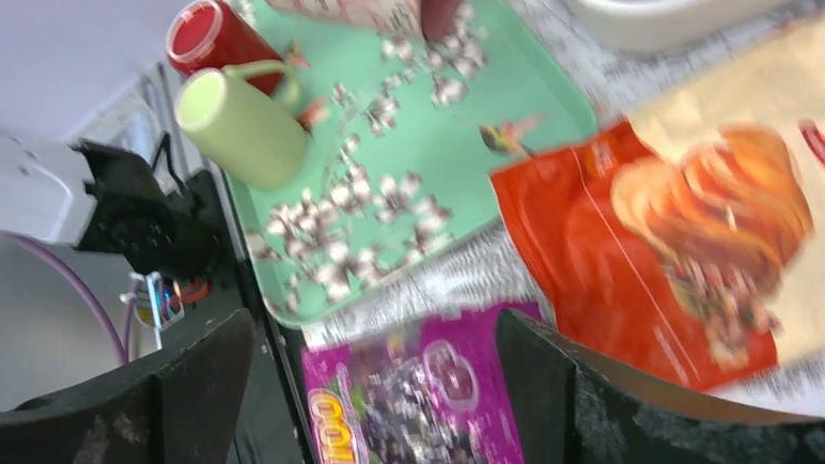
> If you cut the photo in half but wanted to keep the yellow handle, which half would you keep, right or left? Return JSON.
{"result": "left"}
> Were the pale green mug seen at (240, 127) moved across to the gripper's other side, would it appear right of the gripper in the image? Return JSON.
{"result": "yes"}
